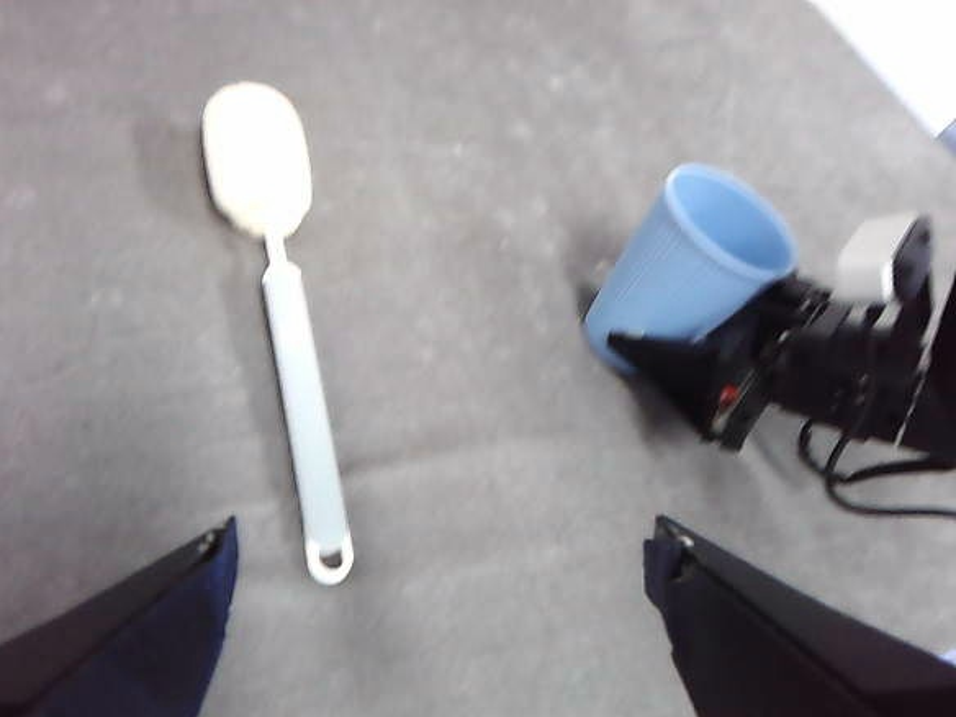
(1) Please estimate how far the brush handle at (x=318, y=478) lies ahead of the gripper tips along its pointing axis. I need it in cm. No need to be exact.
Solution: 18cm forward.
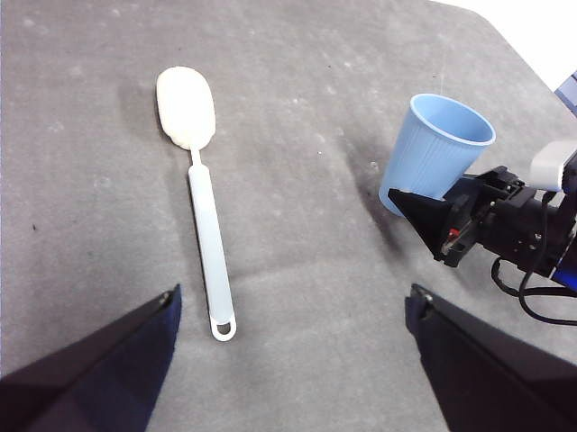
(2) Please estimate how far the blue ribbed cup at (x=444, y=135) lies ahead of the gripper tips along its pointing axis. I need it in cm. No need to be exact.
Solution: 23cm forward.
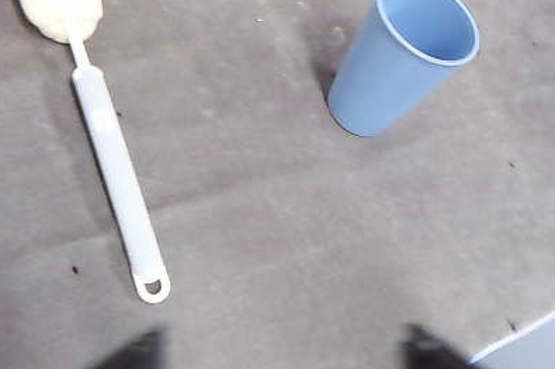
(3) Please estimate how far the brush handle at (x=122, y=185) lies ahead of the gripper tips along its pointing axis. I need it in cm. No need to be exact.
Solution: 27cm forward.
